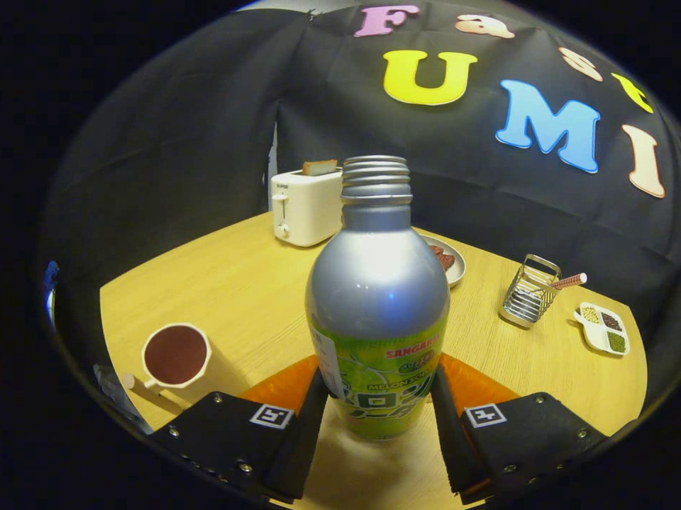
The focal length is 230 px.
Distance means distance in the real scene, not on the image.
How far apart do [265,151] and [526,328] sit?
3.894 feet

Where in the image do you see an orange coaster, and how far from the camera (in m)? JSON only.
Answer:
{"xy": [284, 386], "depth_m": 0.098}

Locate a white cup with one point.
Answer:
[174,356]

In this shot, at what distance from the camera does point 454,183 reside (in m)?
0.592

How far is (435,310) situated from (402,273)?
21 millimetres

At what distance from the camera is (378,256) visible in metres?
0.079

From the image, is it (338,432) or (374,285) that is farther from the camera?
(338,432)

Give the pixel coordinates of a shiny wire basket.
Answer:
[530, 292]

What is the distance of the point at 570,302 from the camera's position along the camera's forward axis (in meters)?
0.286

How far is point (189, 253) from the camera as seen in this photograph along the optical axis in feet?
1.719

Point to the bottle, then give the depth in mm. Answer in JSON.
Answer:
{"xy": [377, 297], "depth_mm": 74}

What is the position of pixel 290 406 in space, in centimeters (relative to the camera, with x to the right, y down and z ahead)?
(-2.6, 7.5, 8.0)

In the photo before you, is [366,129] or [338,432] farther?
[366,129]

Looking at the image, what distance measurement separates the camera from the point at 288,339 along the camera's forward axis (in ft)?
0.904

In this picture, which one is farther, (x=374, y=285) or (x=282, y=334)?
(x=282, y=334)

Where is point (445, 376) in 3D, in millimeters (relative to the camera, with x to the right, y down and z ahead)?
(52, 74, 97)

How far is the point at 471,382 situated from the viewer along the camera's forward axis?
0.085 meters

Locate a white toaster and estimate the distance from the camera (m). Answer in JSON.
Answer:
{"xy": [306, 205], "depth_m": 0.444}

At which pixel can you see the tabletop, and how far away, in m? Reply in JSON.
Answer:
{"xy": [235, 283], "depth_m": 0.390}

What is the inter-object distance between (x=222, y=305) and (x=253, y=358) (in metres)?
0.134

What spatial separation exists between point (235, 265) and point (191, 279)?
10.6 cm

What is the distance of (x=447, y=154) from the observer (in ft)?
1.867

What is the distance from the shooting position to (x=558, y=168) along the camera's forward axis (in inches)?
14.46
